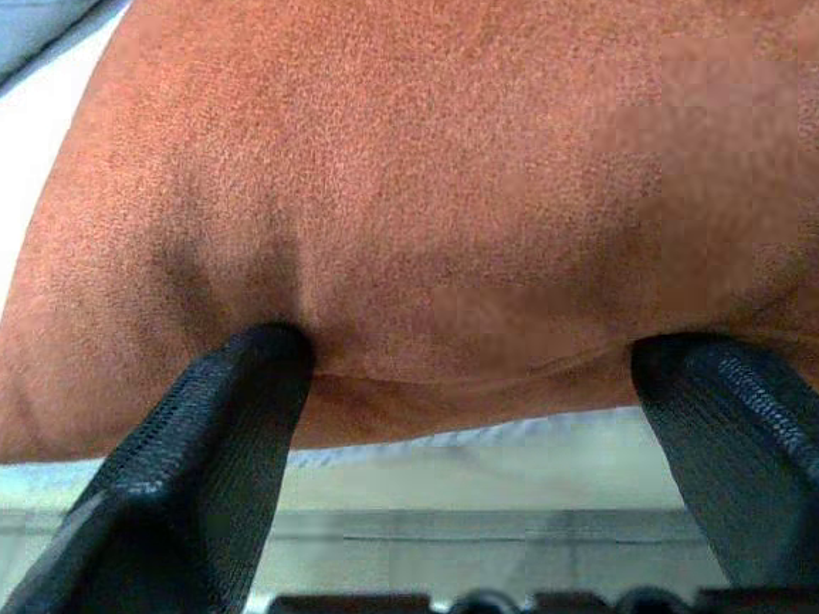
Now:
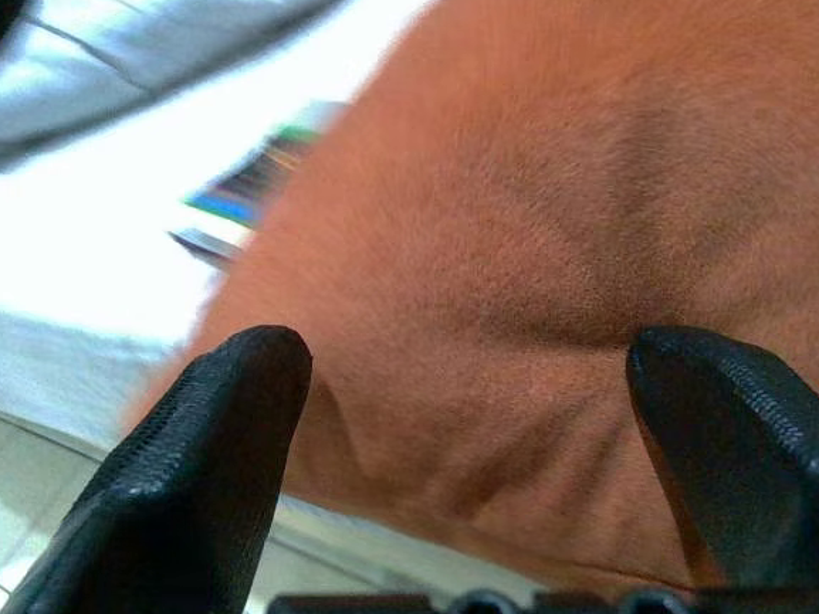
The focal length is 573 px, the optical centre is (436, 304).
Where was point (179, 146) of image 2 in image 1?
[45, 155]
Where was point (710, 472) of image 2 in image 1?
on the gripper
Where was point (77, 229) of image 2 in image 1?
out of view
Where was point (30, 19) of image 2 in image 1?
out of view
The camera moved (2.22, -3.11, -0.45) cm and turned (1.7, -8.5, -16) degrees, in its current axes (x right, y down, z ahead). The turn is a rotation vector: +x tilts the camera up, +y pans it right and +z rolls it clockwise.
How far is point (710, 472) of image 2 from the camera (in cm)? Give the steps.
Same point in image 1: it moves with the camera, so can't triangulate
Depth by eye ≈ 8.1 cm
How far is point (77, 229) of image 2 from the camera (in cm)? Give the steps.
Same point in image 1: out of view, so can't triangulate
Depth by eye ≈ 39.5 cm
